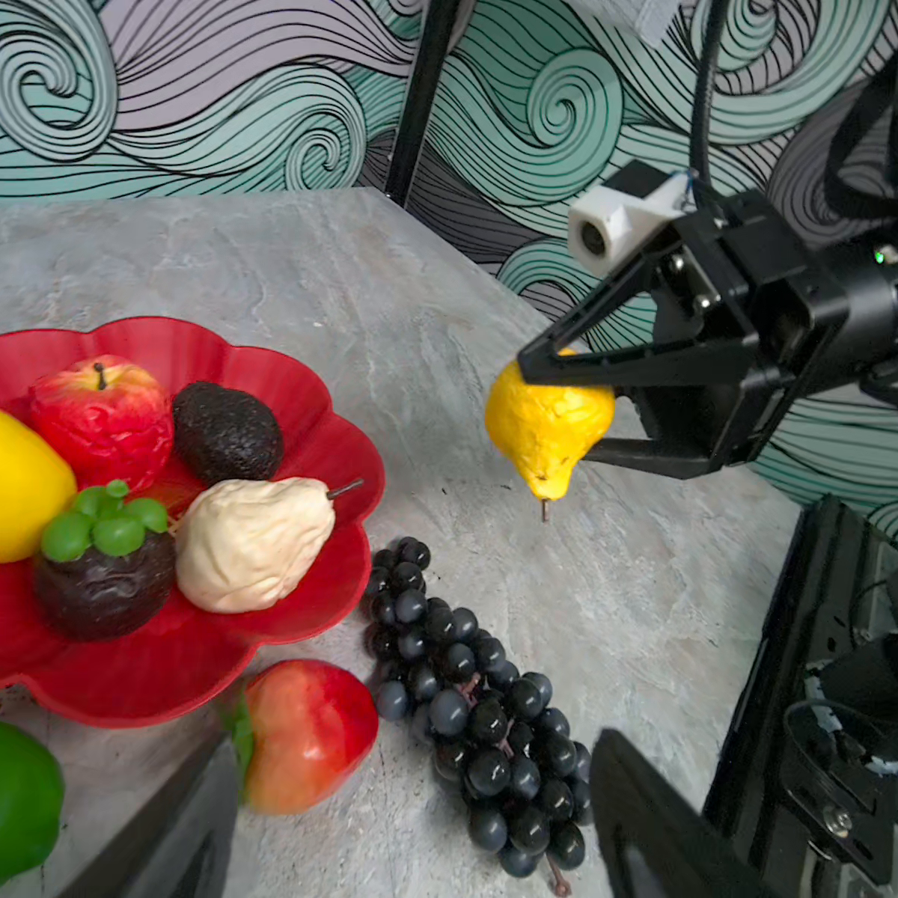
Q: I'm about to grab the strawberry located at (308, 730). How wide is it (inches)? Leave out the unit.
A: 2.3
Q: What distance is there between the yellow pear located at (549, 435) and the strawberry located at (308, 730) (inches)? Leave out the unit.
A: 6.0
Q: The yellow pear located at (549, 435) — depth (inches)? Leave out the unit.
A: 8.1
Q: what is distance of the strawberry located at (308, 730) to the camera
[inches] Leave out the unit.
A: 8.4
